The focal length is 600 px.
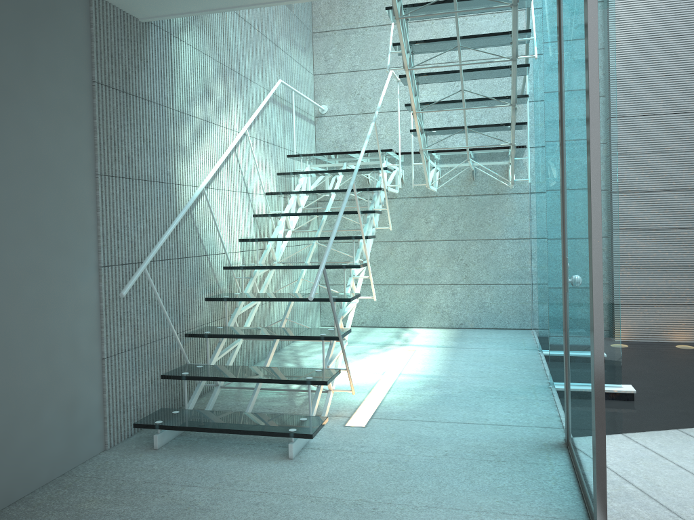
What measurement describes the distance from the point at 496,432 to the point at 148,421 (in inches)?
61.7

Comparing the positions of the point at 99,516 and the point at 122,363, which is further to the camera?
the point at 122,363

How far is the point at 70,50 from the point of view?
8.16ft

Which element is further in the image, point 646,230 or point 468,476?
point 646,230

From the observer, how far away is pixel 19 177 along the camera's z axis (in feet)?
7.24

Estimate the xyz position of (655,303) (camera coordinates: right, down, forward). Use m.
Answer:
(2.53, 0.53, 4.92)

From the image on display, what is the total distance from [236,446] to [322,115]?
3.76 meters

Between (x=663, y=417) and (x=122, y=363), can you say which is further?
(x=663, y=417)

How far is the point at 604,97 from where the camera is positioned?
3.39 m

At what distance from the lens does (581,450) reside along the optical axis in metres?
2.12

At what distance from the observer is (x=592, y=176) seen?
174 cm

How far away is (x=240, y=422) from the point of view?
8.61ft

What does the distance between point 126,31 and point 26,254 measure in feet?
4.00

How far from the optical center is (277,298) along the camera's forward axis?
3225mm

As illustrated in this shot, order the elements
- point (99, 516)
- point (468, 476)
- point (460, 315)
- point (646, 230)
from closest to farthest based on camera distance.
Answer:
point (99, 516), point (468, 476), point (646, 230), point (460, 315)

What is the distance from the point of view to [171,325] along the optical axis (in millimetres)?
2999

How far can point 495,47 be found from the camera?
5.35 m

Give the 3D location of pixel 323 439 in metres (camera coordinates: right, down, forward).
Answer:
(-0.11, 0.90, 2.70)

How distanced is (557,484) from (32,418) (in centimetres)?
195

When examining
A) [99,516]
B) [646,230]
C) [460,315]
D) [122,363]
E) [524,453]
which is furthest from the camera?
[460,315]

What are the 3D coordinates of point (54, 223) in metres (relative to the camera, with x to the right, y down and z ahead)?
(-1.16, -0.06, 2.38)

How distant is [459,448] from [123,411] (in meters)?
1.53

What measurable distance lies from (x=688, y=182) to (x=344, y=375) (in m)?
3.22
